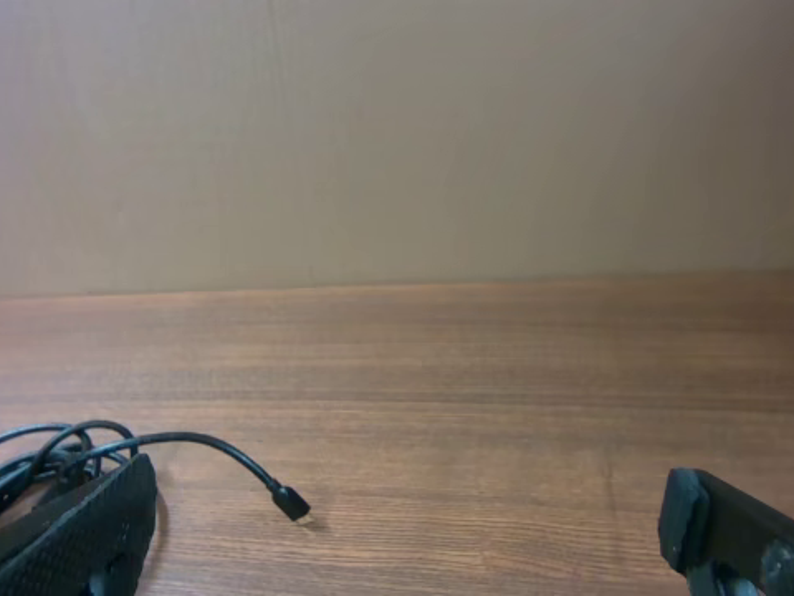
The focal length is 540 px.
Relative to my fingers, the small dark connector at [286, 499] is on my left.
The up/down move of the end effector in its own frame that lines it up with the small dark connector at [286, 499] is 17 centimeters down.
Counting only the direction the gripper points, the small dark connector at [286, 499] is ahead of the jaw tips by 17 centimeters.
